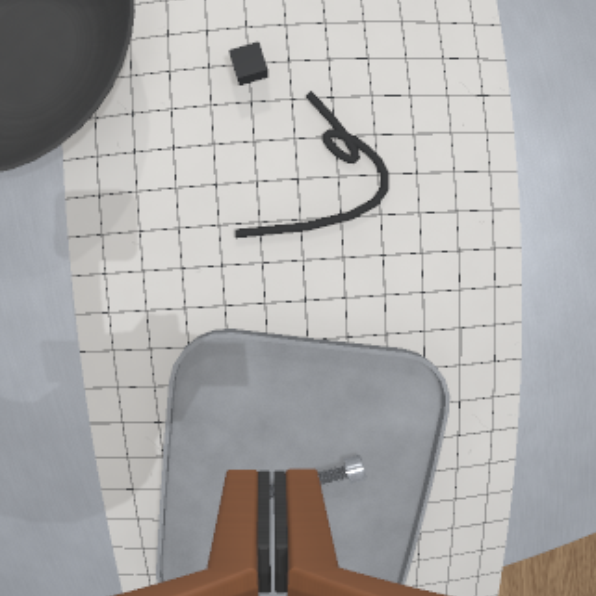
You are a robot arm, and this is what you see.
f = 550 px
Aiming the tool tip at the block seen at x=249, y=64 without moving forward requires 12 mm to the left and 65 mm up.
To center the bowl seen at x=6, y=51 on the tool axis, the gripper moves 190 mm to the left and 84 mm up.
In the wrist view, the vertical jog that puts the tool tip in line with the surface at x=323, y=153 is 6 mm up.
